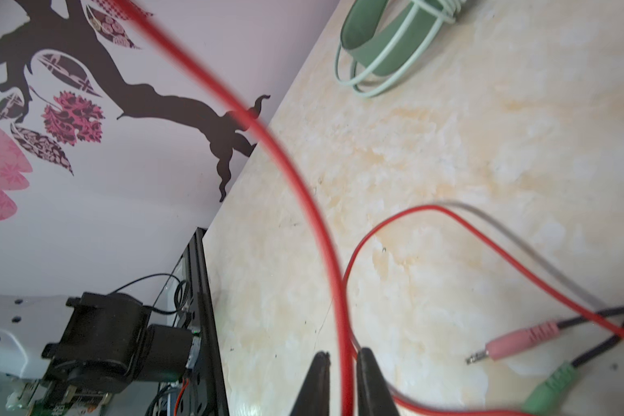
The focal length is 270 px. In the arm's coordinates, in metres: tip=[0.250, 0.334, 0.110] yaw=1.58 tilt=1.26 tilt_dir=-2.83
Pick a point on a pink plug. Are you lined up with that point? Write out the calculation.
Pink plug: pixel (519, 340)
Going straight down, the gripper lands at: (457, 390)
Offset right in the picture ≈ 0.039 m
Offset up in the picture ≈ 0.017 m
Picture right, in the arm's axes = (cos(yaw), sin(yaw)) = (cos(1.58), sin(1.58)) = (-0.009, 1.000)
Picture up, in the arm's axes = (-sin(yaw), cos(yaw)) = (-1.000, -0.009)
Move = offset right × picture right + offset up × picture up = 0.039 × (-0.009, 1.000) + 0.017 × (-1.000, -0.009) = (-0.017, 0.039) m
Goal = tip + move = (0.250, 0.334) + (-0.017, 0.039) = (0.233, 0.373) m
Distance to move = √((-0.017)² + 0.039²) = 0.043 m
Lined up (within 0.02 m)? 0.043 ≥ 0.02, so no
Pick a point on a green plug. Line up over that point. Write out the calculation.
Green plug: pixel (548, 391)
Going straight down, the gripper lands at: (457, 390)
Offset right in the picture ≈ 0.042 m
Offset up in the picture ≈ -0.004 m
Picture right, in the arm's axes = (cos(yaw), sin(yaw)) = (cos(1.58), sin(1.58)) = (-0.009, 1.000)
Picture up, in the arm's axes = (-sin(yaw), cos(yaw)) = (-1.000, -0.009)
Move = offset right × picture right + offset up × picture up = 0.042 × (-0.009, 1.000) + (-0.004) × (-1.000, -0.009) = (0.004, 0.042) m
Goal = tip + move = (0.250, 0.334) + (0.004, 0.042) = (0.254, 0.376) m
Distance to move = √(0.004² + 0.042²) = 0.042 m
Lined up already (within 0.02 m)? 0.042 ≥ 0.02, so no
